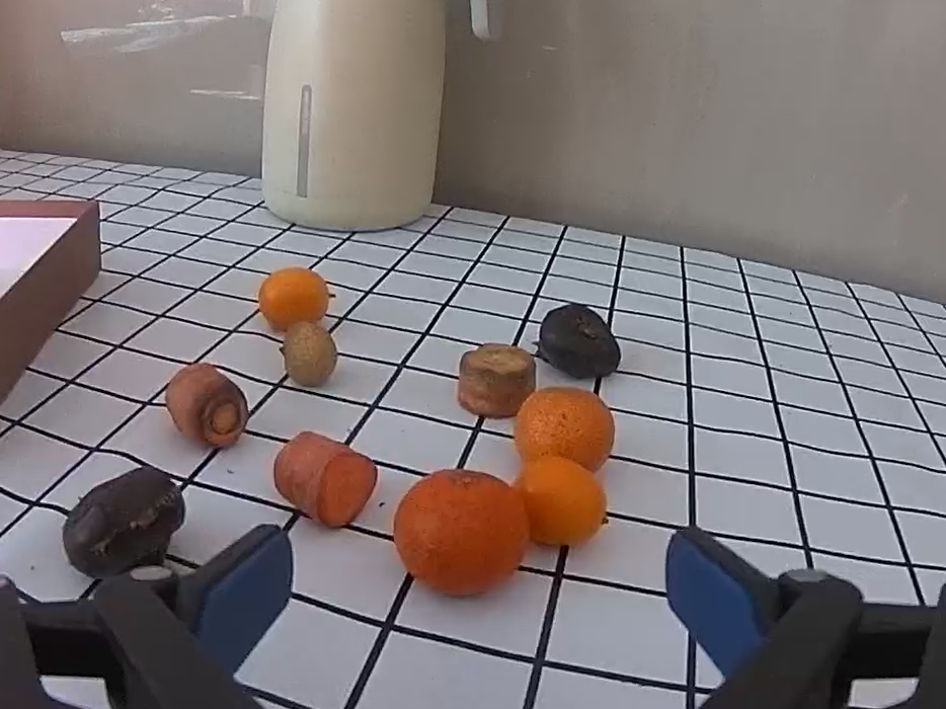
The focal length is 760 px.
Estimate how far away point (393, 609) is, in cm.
23.1
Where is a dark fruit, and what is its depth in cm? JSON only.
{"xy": [578, 341], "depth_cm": 37.5}
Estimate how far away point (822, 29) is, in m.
0.524
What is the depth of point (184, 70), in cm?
65.9
